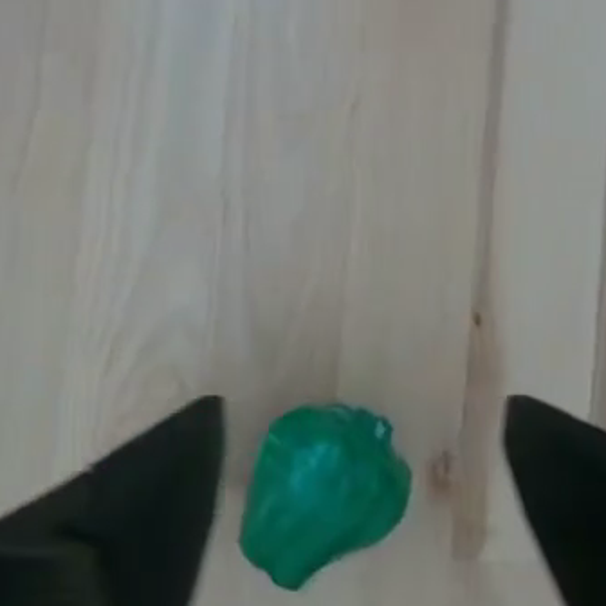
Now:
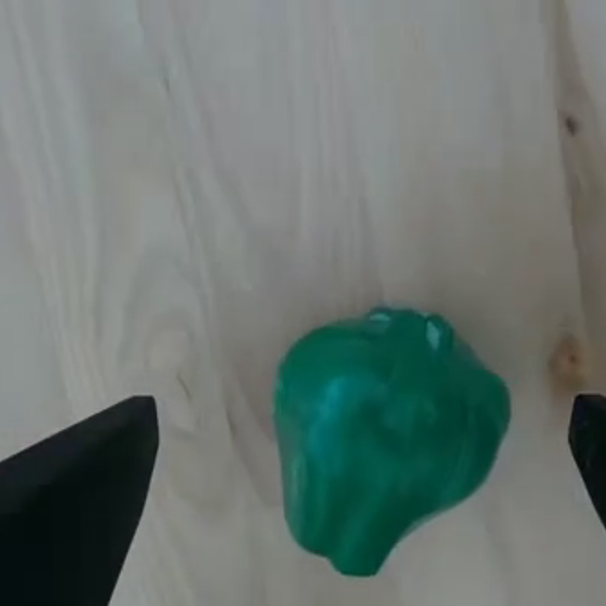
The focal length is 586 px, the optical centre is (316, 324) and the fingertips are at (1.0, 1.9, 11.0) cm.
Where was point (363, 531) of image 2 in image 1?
[306, 554]
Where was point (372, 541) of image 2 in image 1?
[307, 563]
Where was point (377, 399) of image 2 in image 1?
[345, 462]
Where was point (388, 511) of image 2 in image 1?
[329, 542]
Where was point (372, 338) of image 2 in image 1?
[342, 422]
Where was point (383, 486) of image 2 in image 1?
[334, 523]
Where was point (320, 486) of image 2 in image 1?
[287, 517]
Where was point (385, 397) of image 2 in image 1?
[349, 462]
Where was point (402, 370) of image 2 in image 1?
[360, 447]
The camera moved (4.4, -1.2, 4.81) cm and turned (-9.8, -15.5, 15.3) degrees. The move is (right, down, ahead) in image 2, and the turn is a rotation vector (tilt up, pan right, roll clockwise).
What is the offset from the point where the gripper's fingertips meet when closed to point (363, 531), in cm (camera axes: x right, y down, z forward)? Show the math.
Same point in image 1: (306, 554)
Lens distortion: small
Corrected for the turn = (306, 554) rotated by (9.8, 15.5, -15.3) degrees = (511, 426)
Disparity in x = 511 − 363 = 148 px
Pixels from centre = 511 − 316 = 195 px
Depth = (focal length × move right − pixels from centre × move ahead) ÷ disparity = (586 × 4.4 − 195 × 4.81) ÷ 148 = (2578.4 − 937.95) ÷ 148 = 1640.45 ÷ 148 = 11.1 cm
Right of the camera = (x − centre x) × depth ÷ focal length = (363 − 316) × 11.1 ÷ 586 = 0.9 cm
Down from the camera = (y − centre y) × depth ÷ focal length = (531 − 324) × 11.1 ÷ 586 = 3.9 cm
From the fingertips = (right, down, depth) − fingertips = (0.9, 3.9, 11.1) − (1.0, 1.9, 11.0) = (-0.1, 2.0, 0.1) cm
Is that point where the fingertips would close? no
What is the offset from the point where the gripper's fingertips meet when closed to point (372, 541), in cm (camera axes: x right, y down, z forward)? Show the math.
Same point in image 1: (307, 563)
Lens distortion: small
Corrected for the turn = (307, 563) rotated by (9.8, 15.5, -15.3) degrees = (514, 434)
Disparity in x = 514 − 372 = 142 px
Pixels from centre = 514 − 316 = 198 px
Depth = (focal length × move right − pixels from centre × move ahead) ÷ disparity = (586 × 4.4 − 198 × 4.81) ÷ 142 = (2578.4 − 952.38) ÷ 142 = 1626.02 ÷ 142 = 11.5 cm
Right of the camera = (x − centre x) × depth ÷ focal length = (372 − 316) × 11.5 ÷ 586 = 1.1 cm
Down from the camera = (y − centre y) × depth ÷ focal length = (541 − 324) × 11.5 ÷ 586 = 4.3 cm
From the fingertips = (right, down, depth) − fingertips = (1.1, 4.3, 11.5) − (1.0, 1.9, 11.0) = (0.1, 2.4, 0.5) cm
Is that point where the fingertips would close? no
